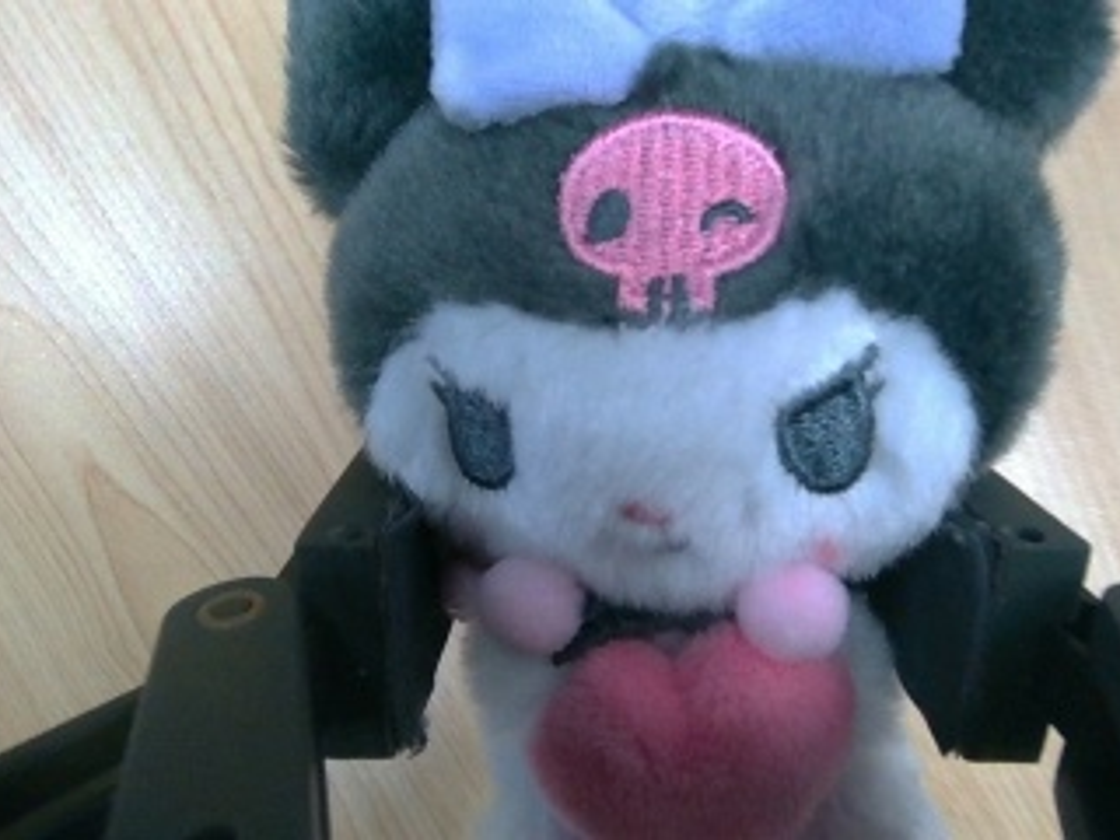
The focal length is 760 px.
Looking at the image, the plush toy is positioned relative to the pale blue bow in this vertical direction: down.
Shifting the embroidered pink skull @ x=673, y=183 onto where the pale blue bow @ x=530, y=54 is means going, along the camera's axes, 0.5 inches left, 0.4 inches up and 0.0 inches back.
Vertical direction in the photo, the pale blue bow to the pink heart: down.
